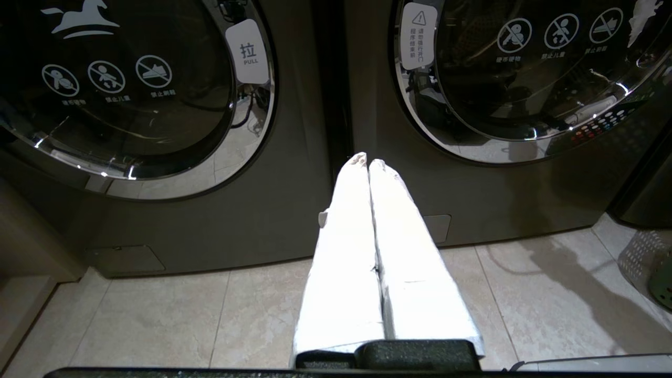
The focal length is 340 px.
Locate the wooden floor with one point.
Not in the image

How far is it from the spot at pixel (x=97, y=346) over to the tiled floor at (x=157, y=321)?
0.142 m

